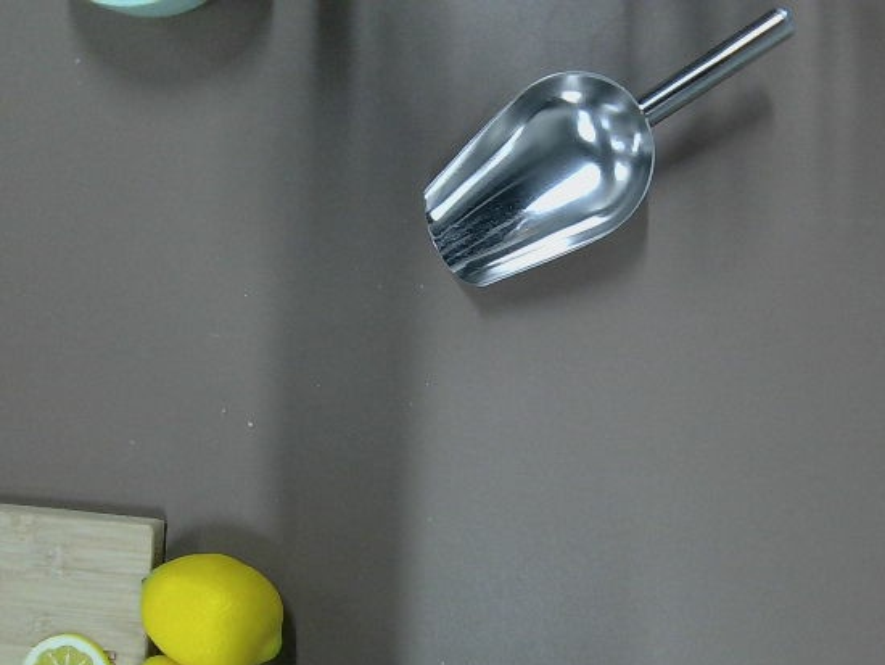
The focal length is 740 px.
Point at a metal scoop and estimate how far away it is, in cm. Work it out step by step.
Pixel: (547, 176)
Endpoints: (560, 72), (652, 178)
Apparent size = √((652 − 560)² + (178 − 72)²) = 140 px
True size ≈ 8.2 cm
Depth = focal length × true size ÷ apparent size = 740 × 8.2 ÷ 140 = 43.3 cm
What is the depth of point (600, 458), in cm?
47.6
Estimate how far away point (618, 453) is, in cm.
47.5
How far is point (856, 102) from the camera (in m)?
0.46
